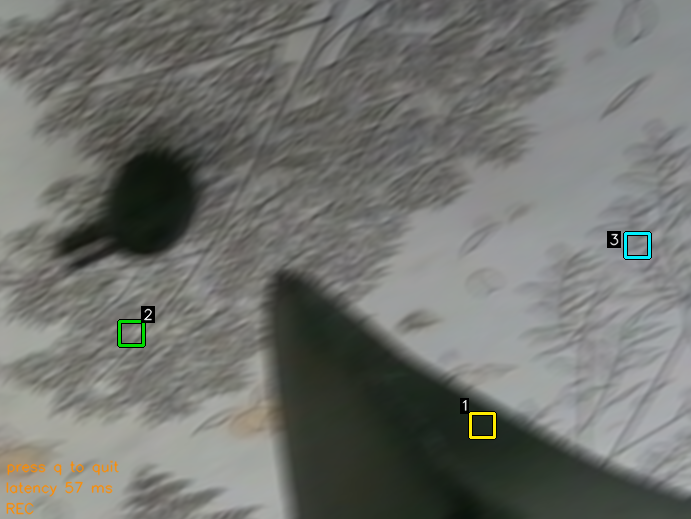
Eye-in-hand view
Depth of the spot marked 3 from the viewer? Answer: In camera coordinates, the spot marked 3 has a depth of 0.219 meters.
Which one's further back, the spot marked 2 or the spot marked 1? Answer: Between the spot marked 2 and the spot marked 1, the more distant from the lens is the spot marked 2.
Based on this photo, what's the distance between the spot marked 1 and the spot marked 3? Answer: The distance from the spot marked 1 to the spot marked 3 is 0.132 meters.
